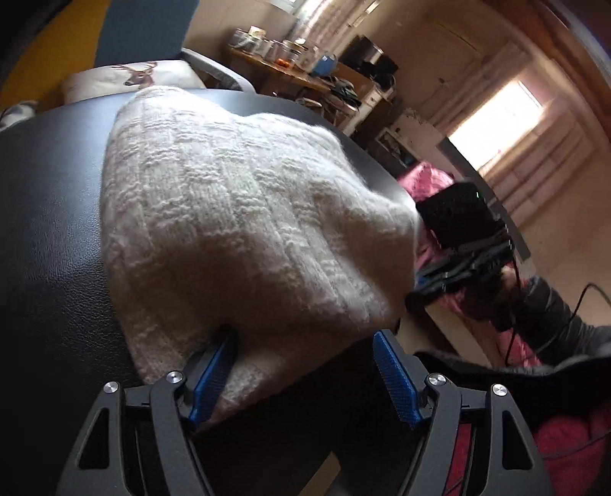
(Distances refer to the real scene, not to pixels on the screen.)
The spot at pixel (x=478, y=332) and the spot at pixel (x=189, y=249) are 56.1 inches apart.
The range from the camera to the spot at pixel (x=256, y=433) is 5.1 inches.
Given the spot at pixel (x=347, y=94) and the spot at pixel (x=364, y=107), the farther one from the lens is the spot at pixel (x=364, y=107).
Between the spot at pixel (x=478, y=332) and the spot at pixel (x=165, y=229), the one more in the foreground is the spot at pixel (x=165, y=229).
